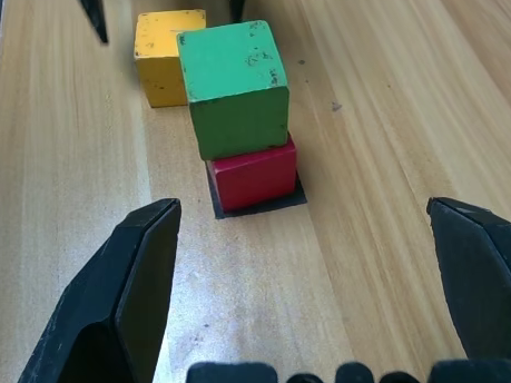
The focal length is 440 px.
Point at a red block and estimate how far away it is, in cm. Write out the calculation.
Pixel: (254, 174)
Opposite edges: (216, 189), (296, 163)
Span in pixels = √((296 − 216)² + (189 − 163)²) = 84 px
True span ≈ 3.9 cm
Depth = focal length × true span / span in pixels = 440 × 3.9 / 84 = 20.4 cm
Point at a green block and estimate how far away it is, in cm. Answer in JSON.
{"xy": [234, 86], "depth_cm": 16.7}
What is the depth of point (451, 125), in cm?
25.5
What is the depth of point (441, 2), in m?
0.310
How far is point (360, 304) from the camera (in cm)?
20.2
